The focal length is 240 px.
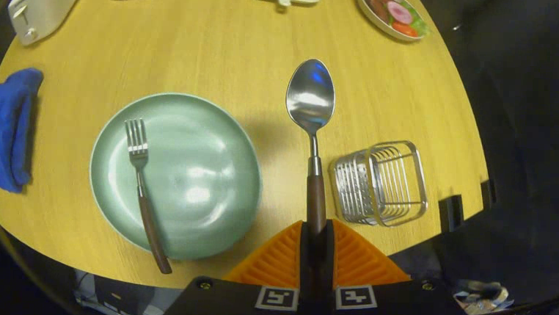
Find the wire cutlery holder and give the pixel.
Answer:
[380, 184]

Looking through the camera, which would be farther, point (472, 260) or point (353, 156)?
point (472, 260)

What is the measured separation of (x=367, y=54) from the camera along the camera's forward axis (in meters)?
0.397

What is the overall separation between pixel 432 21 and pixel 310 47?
21.44 inches

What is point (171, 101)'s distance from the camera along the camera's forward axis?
262mm

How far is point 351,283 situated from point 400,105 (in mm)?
403

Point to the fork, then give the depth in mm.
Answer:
(144, 186), 243 mm

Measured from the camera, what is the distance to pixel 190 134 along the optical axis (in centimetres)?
27.4

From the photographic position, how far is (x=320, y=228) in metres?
0.134

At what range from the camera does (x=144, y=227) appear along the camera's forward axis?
215 mm

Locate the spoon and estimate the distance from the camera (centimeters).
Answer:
(311,126), 15.9 centimeters

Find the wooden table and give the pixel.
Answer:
(212, 48)

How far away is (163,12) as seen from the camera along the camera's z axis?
0.297 meters

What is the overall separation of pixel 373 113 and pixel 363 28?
0.239 metres

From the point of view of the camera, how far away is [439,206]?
36.2cm

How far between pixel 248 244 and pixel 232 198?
71mm

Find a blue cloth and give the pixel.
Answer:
[9, 128]

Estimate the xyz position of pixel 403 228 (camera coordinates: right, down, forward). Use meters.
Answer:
(0.194, 0.143, 0.334)

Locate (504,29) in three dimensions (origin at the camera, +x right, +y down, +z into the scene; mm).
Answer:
(717, -451, 376)

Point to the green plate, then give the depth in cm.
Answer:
[212,150], 27.9 cm

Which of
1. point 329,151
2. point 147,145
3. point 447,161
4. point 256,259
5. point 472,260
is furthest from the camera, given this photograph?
point 472,260

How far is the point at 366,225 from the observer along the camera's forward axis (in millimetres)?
319

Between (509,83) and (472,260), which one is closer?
(509,83)
